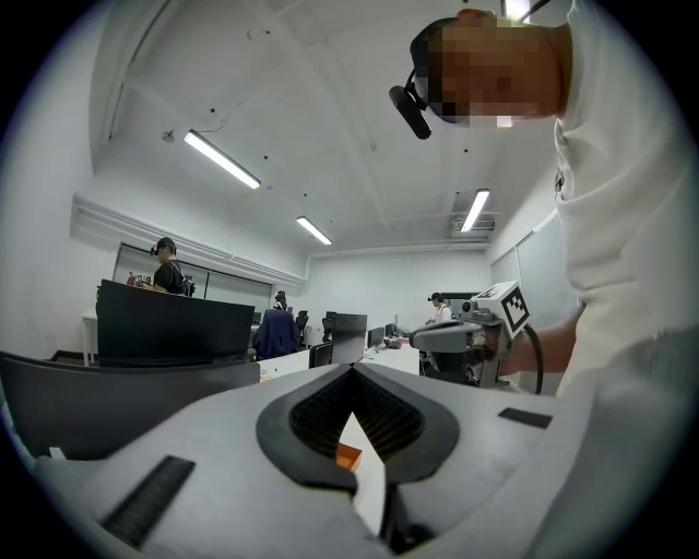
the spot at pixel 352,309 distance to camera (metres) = 4.24
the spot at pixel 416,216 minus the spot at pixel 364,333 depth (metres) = 2.01
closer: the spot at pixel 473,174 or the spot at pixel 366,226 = spot at pixel 473,174
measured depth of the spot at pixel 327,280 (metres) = 4.69
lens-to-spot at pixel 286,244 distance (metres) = 4.44
